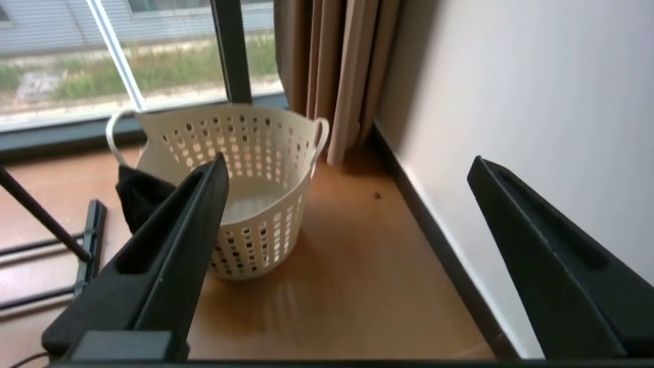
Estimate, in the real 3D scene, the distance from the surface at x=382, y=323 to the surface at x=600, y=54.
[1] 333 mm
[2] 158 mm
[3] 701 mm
3
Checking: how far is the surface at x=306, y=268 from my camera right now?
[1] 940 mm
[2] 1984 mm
1
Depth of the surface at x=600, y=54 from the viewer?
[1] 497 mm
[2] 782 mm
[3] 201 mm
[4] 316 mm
1
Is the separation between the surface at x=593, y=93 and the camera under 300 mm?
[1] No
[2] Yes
1
